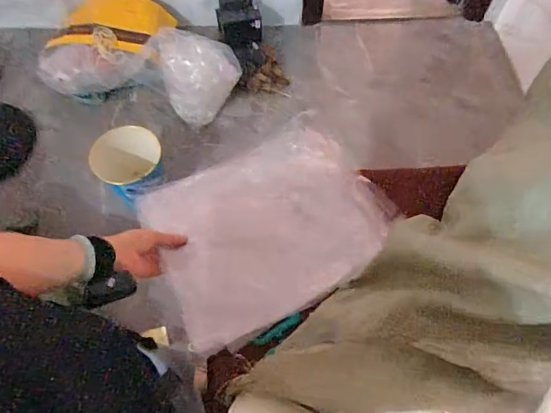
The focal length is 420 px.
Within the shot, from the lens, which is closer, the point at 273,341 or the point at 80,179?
the point at 273,341

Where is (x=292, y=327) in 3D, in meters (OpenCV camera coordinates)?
(0.026, 0.189, 0.659)

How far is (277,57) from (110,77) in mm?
717

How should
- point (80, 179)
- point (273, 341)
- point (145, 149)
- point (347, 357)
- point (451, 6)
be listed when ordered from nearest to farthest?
point (347, 357), point (273, 341), point (145, 149), point (80, 179), point (451, 6)

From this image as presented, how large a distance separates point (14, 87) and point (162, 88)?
711 mm

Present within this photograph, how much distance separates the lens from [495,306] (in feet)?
1.58

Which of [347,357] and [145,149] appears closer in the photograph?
[347,357]

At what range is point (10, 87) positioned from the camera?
1887 millimetres

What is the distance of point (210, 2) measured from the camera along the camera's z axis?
1.94 meters

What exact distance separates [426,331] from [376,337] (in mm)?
69

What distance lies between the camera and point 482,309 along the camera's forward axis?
0.49m

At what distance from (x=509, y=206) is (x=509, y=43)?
5.980 feet

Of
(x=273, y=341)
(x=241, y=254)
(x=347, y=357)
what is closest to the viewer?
(x=347, y=357)

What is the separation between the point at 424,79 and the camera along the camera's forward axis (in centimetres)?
222.8

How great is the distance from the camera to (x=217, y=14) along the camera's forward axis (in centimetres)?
195.2

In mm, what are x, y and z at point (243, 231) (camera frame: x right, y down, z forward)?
(-57, 44, 748)

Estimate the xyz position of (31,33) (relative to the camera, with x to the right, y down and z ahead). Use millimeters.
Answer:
(-1113, -790, 1922)

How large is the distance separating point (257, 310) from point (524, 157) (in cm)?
46.1

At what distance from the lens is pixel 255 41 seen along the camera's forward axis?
190.7 centimetres

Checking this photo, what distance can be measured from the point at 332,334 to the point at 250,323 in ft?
0.43

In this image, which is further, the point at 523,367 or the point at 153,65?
the point at 153,65

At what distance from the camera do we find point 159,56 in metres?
1.63

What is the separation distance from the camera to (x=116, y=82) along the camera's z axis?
176.5cm
